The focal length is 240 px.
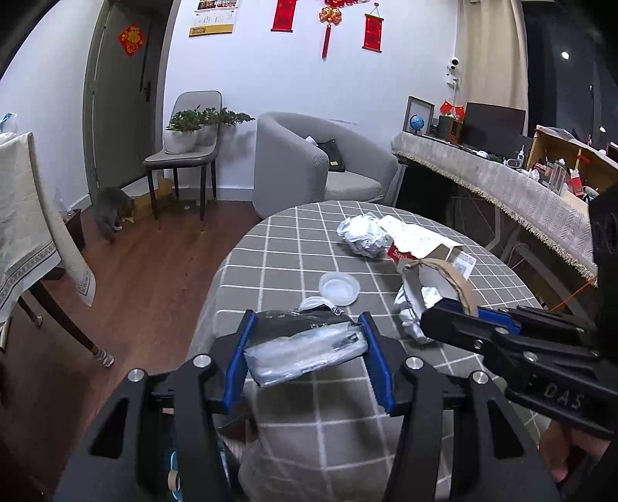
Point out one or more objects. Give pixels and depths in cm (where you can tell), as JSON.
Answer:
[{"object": "long fringed counter", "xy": [502, 182], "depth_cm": 70.4}, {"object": "grey cat", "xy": [109, 208], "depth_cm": 111.9}, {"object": "grey armchair", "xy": [309, 165], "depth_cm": 85.3}, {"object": "round table", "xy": [289, 247], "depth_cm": 28.8}, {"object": "crumpled clear-and-black plastic wrapper", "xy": [305, 348]}]

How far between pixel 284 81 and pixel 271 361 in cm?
166.2

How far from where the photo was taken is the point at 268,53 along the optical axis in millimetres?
1110

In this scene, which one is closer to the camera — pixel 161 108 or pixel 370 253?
pixel 370 253

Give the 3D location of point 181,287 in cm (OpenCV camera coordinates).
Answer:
(-52.6, 13.1, 89.0)

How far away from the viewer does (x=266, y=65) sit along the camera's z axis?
116.3cm

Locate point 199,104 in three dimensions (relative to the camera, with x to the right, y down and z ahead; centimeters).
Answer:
(-68.4, -96.8, 117.8)

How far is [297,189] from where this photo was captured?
956mm

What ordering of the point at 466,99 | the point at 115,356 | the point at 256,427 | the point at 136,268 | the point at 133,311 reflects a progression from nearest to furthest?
the point at 256,427, the point at 115,356, the point at 133,311, the point at 136,268, the point at 466,99

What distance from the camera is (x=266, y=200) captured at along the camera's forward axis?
1.169 metres

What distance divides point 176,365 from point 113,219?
1.150m

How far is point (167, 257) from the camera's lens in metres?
1.030

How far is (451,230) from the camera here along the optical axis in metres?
0.432

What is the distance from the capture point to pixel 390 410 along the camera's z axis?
60mm

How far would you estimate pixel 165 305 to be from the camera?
0.795m

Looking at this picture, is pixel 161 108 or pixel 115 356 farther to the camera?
pixel 161 108

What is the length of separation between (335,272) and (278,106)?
4.923 feet

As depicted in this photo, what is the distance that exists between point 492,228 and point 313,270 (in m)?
1.435
